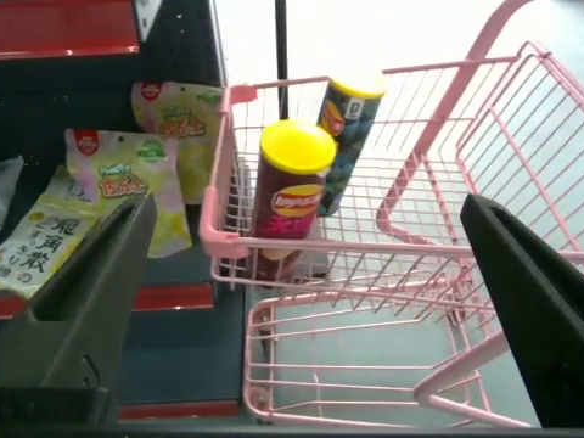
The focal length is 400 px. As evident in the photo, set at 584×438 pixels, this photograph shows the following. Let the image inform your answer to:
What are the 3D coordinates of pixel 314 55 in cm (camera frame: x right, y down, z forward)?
(12.8, -95.3, 234.6)

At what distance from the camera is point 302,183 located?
0.36 meters

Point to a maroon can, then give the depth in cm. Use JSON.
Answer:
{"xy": [290, 195], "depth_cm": 36.9}

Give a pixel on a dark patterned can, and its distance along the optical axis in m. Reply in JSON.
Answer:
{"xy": [348, 128], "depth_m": 0.479}

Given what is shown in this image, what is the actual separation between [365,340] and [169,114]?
2.651ft

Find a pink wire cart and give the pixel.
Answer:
(399, 262)

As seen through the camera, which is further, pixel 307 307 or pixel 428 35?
pixel 428 35

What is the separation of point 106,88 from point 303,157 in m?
0.50

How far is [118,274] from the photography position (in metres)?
0.09

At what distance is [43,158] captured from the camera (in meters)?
0.78

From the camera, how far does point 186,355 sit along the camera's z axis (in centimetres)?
95.0

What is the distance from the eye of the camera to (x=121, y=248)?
0.09m

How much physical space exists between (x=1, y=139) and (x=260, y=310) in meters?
0.68

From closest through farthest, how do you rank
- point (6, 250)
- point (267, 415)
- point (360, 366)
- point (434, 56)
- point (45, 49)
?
point (45, 49), point (6, 250), point (267, 415), point (360, 366), point (434, 56)

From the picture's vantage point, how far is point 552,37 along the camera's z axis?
252.8 cm

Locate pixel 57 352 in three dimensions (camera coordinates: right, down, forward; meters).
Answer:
(-0.040, 0.023, 0.067)

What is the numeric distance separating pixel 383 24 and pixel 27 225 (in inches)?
100.24

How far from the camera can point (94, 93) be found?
68.4 centimetres

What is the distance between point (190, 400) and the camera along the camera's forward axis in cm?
89.1

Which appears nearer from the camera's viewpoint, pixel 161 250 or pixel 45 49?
pixel 45 49
